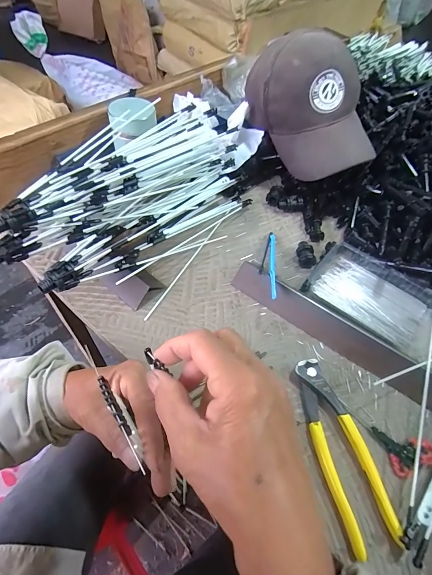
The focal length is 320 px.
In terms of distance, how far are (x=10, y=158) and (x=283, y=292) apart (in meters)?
0.39

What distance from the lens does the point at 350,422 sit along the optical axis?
310 millimetres

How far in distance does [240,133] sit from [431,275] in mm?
371

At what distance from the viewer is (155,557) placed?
84.5 cm

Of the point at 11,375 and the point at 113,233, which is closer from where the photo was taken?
the point at 11,375

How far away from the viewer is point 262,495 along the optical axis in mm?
144

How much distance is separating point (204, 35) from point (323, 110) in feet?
6.93

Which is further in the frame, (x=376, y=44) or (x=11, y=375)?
(x=376, y=44)

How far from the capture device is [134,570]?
0.67m

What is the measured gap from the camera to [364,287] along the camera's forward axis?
1.402 ft

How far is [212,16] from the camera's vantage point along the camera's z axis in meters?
1.94

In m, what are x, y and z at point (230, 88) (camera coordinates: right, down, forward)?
(0.029, -0.401, 0.647)

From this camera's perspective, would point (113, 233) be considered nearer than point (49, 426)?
No

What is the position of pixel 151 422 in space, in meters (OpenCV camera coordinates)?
(-0.046, 0.096, 0.228)

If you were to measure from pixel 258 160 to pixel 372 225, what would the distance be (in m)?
0.22

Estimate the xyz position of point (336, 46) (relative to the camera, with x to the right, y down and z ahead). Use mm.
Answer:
(175, -351, 466)

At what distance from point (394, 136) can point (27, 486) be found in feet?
2.51

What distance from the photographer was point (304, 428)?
31.6cm

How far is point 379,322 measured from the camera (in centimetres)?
39.8

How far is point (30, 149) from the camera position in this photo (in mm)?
423

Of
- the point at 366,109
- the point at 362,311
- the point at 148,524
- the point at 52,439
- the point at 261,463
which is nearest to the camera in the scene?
the point at 261,463

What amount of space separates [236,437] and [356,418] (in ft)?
0.75

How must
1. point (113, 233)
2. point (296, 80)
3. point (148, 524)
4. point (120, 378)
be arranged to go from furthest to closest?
point (148, 524)
point (296, 80)
point (113, 233)
point (120, 378)
